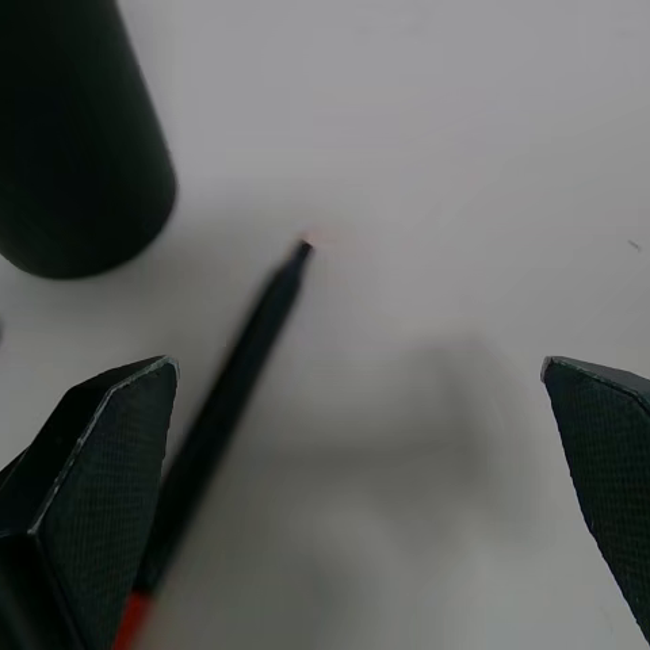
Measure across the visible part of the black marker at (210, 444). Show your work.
Physical span: about 1.0 cm
Edges: (188, 433), (223, 450)
Span in the image = sqrt((223 - 188)^2 + (450 - 433)^2) = 39 px
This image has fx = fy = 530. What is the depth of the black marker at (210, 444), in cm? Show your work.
Depth = focal length * physical span / span in the image = 530 * 1.0 / 39 = 13.6 cm
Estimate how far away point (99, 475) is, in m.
0.067
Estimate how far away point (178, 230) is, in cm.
17.0
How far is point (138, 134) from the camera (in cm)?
14.9
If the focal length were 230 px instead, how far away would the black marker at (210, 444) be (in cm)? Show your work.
Depth = focal length * physical span / span in the image = 230 * 1.0 / 39 = 5.9 cm
